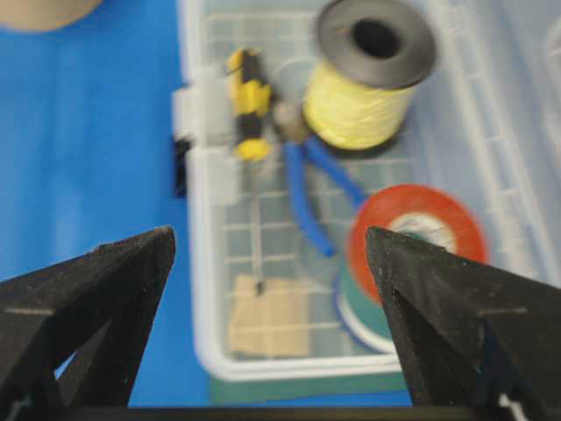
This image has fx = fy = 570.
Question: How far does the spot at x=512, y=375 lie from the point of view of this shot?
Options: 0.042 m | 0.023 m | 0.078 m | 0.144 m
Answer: 0.078 m

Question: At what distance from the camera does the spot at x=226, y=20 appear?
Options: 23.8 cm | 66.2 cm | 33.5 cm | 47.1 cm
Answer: 47.1 cm

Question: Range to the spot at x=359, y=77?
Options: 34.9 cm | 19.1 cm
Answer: 34.9 cm

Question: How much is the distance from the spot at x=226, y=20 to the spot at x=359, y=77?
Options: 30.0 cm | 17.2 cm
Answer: 17.2 cm

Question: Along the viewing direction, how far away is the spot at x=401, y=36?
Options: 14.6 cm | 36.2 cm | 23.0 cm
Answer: 36.2 cm

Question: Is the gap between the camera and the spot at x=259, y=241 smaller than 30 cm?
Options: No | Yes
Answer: No

